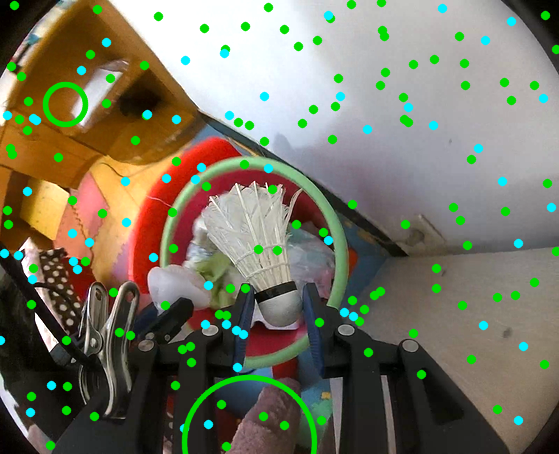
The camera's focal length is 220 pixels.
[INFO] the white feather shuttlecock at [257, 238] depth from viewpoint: 12 centimeters
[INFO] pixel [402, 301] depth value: 38 centimeters
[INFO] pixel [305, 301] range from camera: 11 centimeters
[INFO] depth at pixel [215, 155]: 29 centimeters
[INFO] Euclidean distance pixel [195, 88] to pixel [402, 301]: 78 centimeters
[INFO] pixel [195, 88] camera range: 50 centimeters
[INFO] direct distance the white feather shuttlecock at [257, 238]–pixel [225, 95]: 49 centimeters
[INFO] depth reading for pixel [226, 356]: 7 centimeters
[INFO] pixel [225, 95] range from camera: 44 centimeters
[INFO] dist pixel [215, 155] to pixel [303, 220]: 16 centimeters
